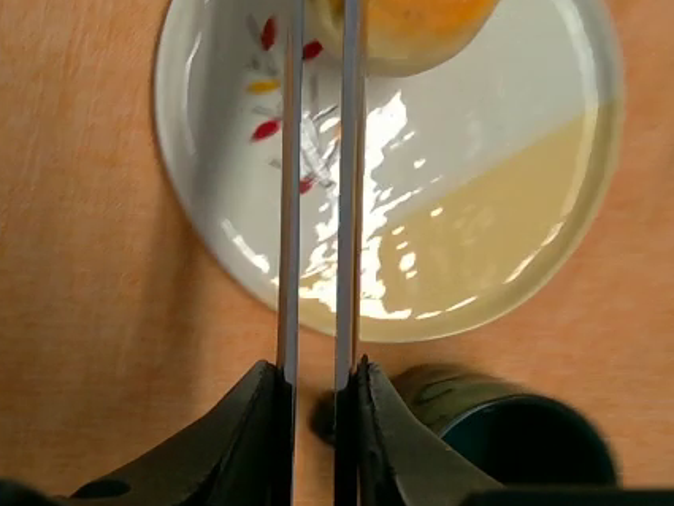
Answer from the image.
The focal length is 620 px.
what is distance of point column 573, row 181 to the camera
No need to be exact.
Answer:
Point column 573, row 181 appears at a camera distance of 30cm.
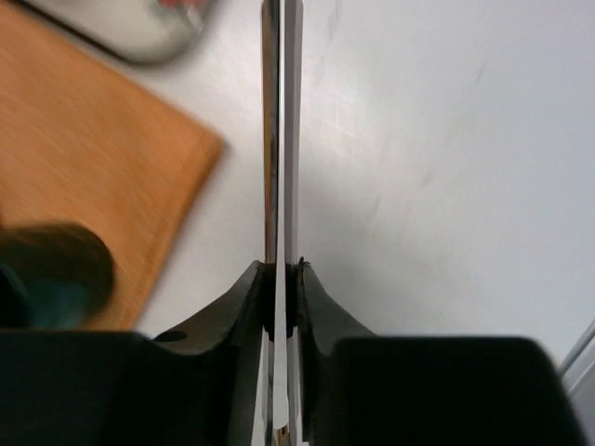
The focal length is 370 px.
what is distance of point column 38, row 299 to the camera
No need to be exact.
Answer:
Point column 38, row 299 appears at a camera distance of 20cm.
